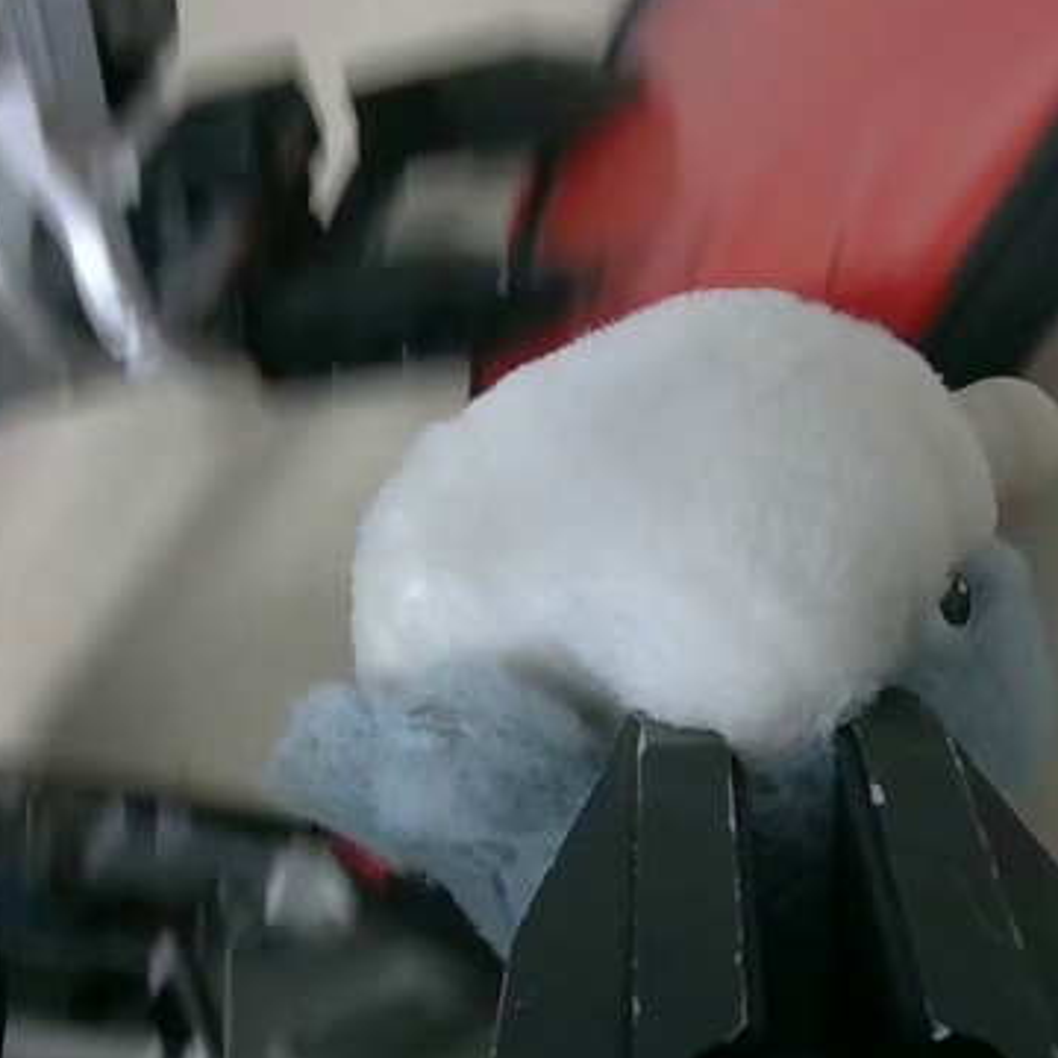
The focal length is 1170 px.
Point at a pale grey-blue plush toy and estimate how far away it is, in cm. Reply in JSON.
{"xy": [712, 515], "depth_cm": 9.0}
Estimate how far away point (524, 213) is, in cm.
28.3
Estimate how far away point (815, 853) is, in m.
0.085
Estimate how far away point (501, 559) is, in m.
0.097
